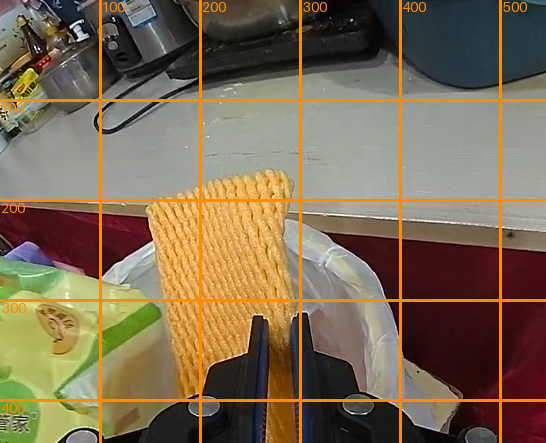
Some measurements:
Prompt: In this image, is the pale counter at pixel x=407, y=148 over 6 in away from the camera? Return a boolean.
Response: True

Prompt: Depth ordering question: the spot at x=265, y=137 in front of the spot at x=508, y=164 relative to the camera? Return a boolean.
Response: False

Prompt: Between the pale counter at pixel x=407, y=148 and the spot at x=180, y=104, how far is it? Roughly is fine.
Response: Around 13 in.

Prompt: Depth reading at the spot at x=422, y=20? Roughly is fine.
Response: Around 10 in.

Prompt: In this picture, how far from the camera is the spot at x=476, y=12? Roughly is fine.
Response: Around 9 in.

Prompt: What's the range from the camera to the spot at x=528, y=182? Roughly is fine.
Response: Around 8 in.

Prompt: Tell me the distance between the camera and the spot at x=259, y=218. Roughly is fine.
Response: Around 6 in.

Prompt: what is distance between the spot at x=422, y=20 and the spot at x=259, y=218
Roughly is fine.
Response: Around 9 in.

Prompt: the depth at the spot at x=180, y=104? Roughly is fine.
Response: Around 19 in.

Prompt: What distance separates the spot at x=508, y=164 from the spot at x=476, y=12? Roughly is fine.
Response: Around 4 in.

